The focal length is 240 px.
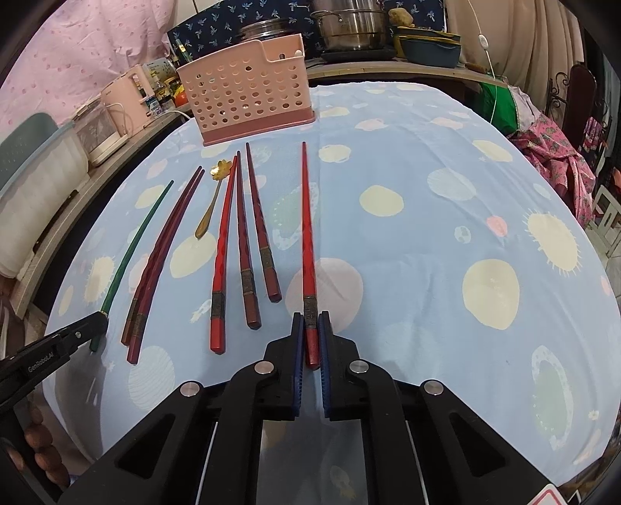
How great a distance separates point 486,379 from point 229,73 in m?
0.407

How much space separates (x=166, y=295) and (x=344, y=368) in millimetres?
146

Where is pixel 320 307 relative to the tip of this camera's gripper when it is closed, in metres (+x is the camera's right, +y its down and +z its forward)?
(0.003, -0.011, 0.004)

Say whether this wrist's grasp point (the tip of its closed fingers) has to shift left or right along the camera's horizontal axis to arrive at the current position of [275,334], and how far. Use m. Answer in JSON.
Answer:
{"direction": "left", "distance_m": 0.021}

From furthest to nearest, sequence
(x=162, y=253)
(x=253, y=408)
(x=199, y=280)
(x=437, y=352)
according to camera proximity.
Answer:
(x=162, y=253), (x=199, y=280), (x=437, y=352), (x=253, y=408)

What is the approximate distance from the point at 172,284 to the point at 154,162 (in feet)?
1.098

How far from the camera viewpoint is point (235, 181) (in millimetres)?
234

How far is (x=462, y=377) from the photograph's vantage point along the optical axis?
0.093 m

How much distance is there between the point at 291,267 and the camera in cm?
15.3

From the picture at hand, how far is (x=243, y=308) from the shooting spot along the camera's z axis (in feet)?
0.463

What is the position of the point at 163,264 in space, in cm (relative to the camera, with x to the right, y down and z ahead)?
(-12.9, 0.3, 18.0)

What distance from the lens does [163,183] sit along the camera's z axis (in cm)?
28.3

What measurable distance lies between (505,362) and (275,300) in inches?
5.49

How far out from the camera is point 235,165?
253mm

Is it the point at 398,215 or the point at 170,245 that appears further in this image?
the point at 170,245

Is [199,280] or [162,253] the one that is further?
[162,253]

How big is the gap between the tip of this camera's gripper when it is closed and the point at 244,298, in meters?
0.046

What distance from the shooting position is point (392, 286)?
0.132 metres

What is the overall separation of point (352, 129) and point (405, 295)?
22.4 centimetres

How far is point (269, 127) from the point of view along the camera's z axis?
1.026 feet

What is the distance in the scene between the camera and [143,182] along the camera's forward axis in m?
0.310

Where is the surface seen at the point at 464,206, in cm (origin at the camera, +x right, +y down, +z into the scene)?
(11.8, -4.3, 15.8)

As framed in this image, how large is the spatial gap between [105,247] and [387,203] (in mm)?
330

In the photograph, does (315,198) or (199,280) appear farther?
(315,198)

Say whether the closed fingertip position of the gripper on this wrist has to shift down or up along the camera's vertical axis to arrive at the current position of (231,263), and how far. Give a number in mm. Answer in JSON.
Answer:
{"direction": "up", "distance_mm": 35}

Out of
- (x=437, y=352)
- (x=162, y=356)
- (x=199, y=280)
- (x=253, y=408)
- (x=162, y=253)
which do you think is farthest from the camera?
(x=162, y=253)

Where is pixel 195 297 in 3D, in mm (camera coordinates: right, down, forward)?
(-82, 25, 153)
